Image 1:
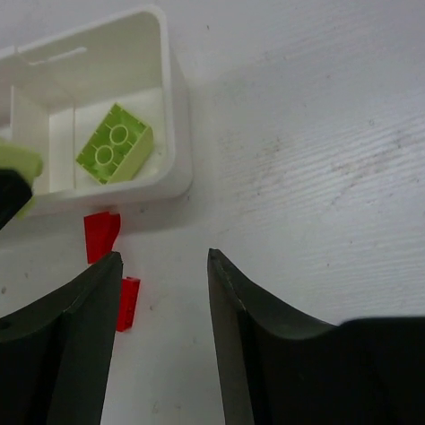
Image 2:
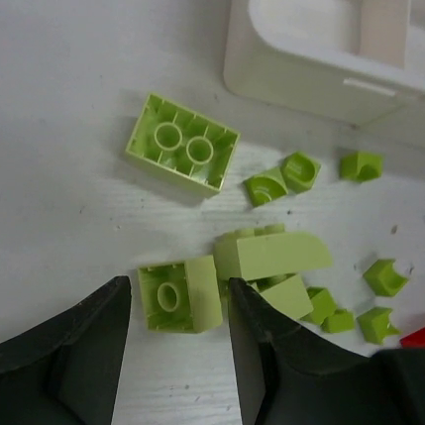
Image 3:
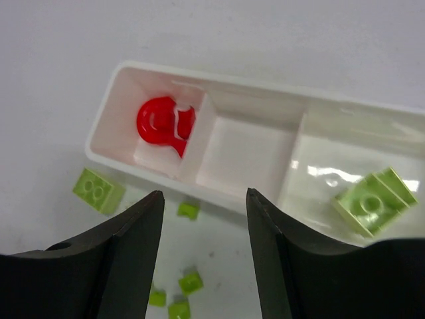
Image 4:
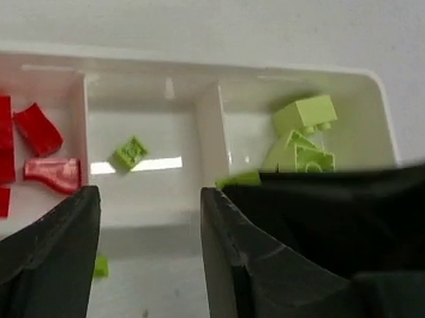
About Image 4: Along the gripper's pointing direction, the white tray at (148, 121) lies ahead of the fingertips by 132 millimeters.
